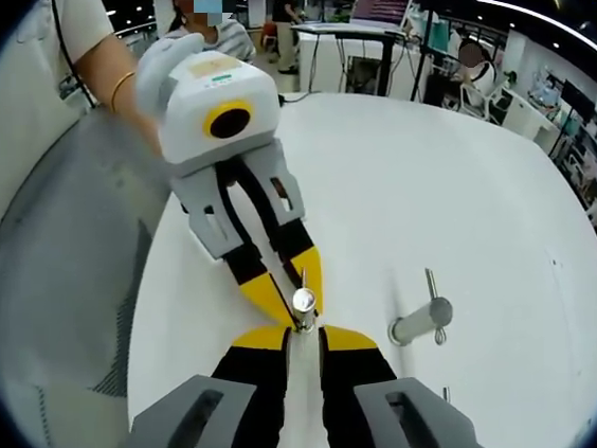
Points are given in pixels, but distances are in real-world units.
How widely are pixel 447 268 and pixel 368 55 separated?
6.454ft

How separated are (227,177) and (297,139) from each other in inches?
7.87

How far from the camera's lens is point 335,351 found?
80 millimetres

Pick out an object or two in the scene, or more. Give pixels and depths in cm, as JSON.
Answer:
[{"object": "upright metal pin", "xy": [304, 304], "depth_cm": 10.7}]

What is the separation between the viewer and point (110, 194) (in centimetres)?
18.5

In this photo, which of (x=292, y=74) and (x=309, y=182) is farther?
(x=292, y=74)

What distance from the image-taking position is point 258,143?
5.66 inches

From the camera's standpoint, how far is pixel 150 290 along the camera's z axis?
0.179 meters

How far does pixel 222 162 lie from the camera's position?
0.143 m

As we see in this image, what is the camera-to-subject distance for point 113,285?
0.617ft

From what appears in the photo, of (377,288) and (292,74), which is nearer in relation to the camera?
(377,288)

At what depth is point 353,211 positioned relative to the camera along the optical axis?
9.34 inches

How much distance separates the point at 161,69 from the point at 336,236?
199 millimetres

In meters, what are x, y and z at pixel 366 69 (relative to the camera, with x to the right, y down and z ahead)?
(0.629, -1.433, 1.645)

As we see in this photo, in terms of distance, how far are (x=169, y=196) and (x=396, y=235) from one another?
286mm

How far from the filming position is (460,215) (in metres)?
0.234

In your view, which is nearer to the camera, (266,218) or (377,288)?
(266,218)

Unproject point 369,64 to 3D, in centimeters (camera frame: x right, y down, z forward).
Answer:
(63.5, -143.1, 155.5)
